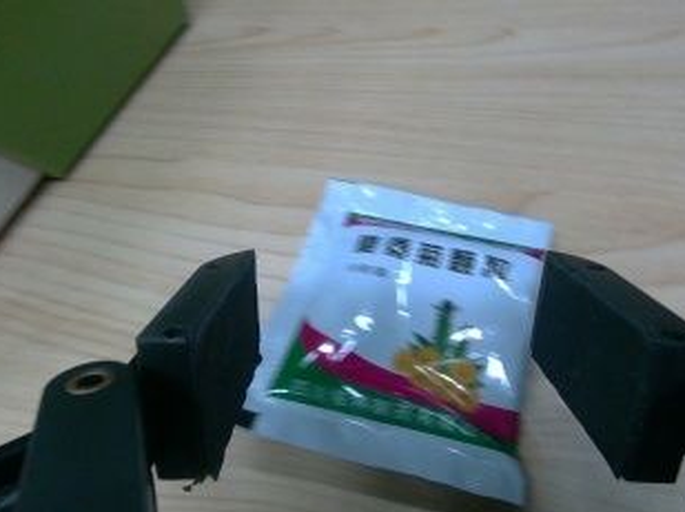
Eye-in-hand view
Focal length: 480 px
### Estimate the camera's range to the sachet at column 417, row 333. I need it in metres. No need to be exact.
About 0.12 metres

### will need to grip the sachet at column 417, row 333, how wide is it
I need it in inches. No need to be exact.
About 3 inches

